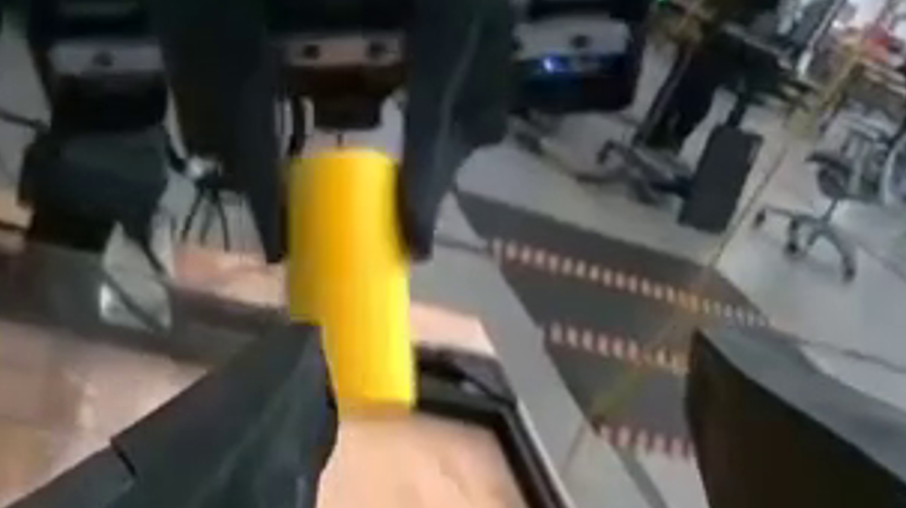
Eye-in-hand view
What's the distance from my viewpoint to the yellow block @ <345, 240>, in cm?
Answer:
22.7 centimetres.
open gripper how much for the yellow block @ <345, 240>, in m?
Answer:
0.028 metres.
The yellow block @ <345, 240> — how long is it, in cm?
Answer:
6.1 centimetres.
